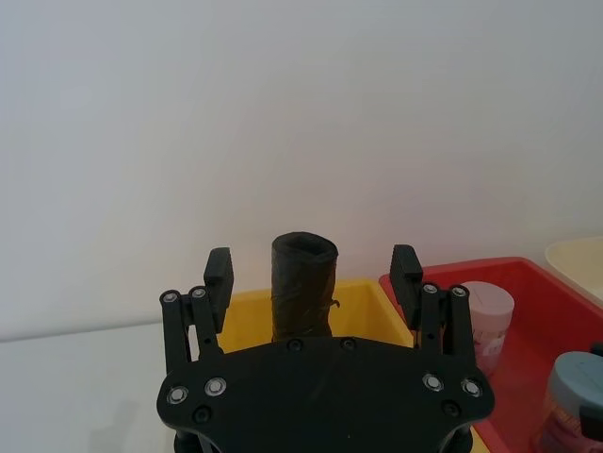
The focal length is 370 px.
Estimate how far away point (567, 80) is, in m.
0.426
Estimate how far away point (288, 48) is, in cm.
35.6
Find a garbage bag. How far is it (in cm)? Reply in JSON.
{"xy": [304, 257], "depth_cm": 26.6}
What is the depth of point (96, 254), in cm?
41.3
